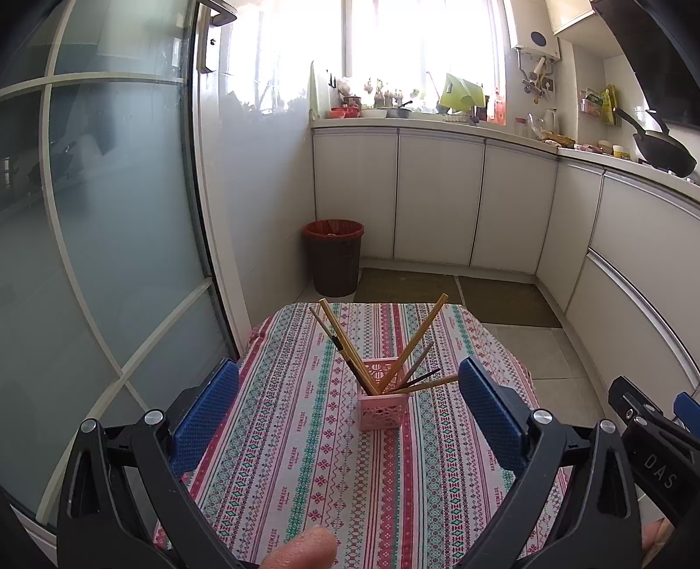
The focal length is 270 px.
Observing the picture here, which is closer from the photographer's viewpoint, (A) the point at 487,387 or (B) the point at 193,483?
(A) the point at 487,387

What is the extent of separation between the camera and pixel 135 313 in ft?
0.942

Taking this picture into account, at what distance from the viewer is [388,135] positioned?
1.081 m

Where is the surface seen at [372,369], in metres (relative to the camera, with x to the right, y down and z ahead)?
(0.036, 0.133, 0.412)

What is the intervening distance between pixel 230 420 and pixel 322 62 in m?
1.554

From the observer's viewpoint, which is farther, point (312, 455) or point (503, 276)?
point (503, 276)

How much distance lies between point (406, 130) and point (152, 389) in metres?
1.258

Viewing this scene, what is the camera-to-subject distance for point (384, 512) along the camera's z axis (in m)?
0.270

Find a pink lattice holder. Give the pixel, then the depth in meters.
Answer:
[382, 406], 0.358 meters

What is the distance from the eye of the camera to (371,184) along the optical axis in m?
1.214

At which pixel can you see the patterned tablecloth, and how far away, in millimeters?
[306, 438], 382 millimeters

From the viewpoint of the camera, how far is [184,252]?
39.6 cm

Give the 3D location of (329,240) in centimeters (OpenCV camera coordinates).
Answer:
(-8.3, -17.9, 109.3)

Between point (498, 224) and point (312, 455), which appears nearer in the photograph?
point (312, 455)

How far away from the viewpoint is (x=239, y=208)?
70.0 centimetres

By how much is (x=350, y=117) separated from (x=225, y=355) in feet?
4.006

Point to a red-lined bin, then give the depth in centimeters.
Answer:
(333,256), 113.4 centimeters

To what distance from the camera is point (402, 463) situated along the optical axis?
339 millimetres

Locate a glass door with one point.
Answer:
(100, 241)

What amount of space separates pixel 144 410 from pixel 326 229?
1.115 metres

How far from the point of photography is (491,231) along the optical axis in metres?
1.194
